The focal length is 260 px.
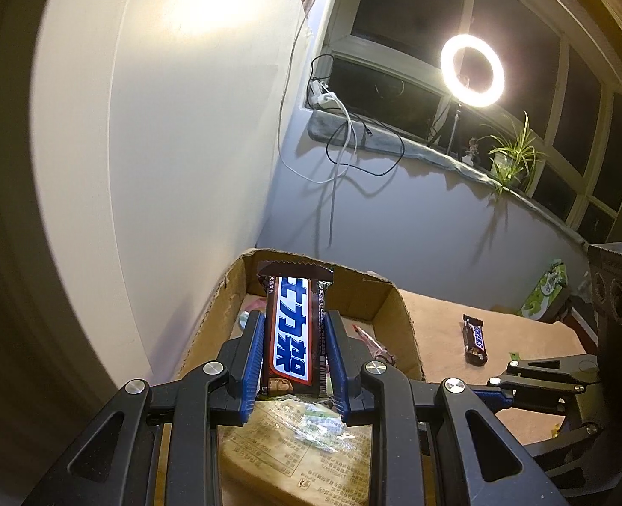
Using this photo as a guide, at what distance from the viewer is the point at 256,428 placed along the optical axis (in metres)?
0.133

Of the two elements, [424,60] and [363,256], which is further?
[424,60]

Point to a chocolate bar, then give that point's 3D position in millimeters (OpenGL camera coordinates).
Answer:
(293,333), at (-7, -35, -109)

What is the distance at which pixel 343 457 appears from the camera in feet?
0.418

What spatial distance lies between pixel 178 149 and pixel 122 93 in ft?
0.220

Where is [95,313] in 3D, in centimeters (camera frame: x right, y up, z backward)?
(-8.4, -2.4, -7.5)

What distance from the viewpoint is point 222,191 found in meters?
0.253

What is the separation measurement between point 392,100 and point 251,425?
58.99 inches

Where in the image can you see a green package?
(550, 286)

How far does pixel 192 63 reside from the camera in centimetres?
10.6

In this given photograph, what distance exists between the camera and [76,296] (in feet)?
0.204

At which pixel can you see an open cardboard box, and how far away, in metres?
[404,308], 0.244 metres

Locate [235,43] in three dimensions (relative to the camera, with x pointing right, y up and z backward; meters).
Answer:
(-0.054, 0.160, -0.147)

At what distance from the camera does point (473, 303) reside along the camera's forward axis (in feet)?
2.914

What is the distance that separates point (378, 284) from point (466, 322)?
7.04 inches

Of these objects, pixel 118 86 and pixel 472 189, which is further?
pixel 472 189

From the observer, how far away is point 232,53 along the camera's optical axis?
0.149m

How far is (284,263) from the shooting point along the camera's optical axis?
13.8cm

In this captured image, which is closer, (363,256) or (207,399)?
(207,399)

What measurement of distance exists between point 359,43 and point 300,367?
1.485m
